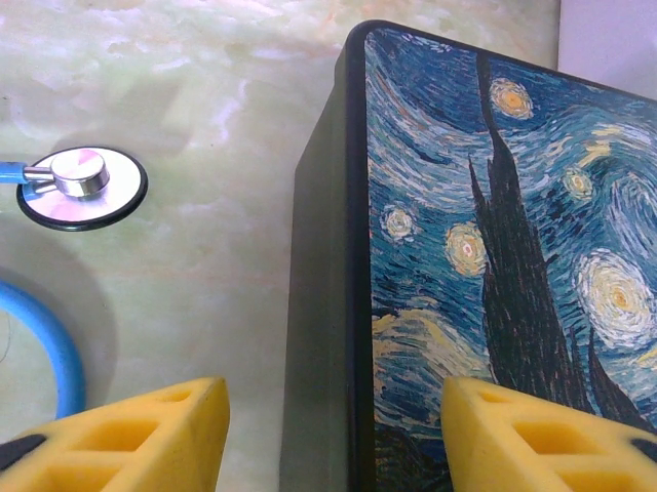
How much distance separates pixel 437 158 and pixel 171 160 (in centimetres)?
12.3

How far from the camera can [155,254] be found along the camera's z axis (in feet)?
0.552

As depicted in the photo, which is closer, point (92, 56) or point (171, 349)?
point (171, 349)

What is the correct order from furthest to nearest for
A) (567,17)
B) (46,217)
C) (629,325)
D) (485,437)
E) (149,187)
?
(567,17) > (149,187) > (46,217) > (629,325) > (485,437)

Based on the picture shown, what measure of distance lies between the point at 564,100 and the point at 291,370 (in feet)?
0.471

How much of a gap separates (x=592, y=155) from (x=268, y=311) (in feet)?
0.451

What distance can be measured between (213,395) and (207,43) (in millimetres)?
193

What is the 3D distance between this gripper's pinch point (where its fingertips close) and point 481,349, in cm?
3.9

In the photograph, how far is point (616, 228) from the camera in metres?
0.132

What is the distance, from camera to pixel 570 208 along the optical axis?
12.8 centimetres

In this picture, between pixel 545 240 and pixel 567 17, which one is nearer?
pixel 545 240

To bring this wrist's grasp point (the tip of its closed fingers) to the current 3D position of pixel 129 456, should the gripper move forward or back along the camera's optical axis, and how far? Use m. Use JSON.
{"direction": "back", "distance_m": 0.037}

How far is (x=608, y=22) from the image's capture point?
25.6 cm

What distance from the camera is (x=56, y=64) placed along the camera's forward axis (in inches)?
7.19

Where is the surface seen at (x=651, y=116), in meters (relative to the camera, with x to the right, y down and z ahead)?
(0.129, -0.052, 0.160)

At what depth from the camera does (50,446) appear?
0.199 ft

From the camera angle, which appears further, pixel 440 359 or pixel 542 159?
pixel 542 159

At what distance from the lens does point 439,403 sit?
0.094 metres

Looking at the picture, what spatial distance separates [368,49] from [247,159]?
0.089m

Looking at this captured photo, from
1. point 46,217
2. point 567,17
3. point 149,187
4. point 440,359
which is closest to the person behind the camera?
point 440,359

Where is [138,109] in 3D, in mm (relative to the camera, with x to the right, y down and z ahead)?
(-89, -64, 187)

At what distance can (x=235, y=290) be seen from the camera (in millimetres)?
173

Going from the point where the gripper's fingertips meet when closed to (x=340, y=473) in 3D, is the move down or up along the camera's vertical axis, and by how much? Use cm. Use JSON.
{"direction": "down", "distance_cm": 2.0}

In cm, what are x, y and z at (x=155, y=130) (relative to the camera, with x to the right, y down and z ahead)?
(-8.0, -5.4, 18.6)

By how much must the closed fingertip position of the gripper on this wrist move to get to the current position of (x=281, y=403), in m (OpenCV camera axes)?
(-0.020, 0.035, 0.069)

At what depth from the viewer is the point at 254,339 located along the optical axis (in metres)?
0.169

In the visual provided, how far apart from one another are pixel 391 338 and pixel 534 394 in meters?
0.042
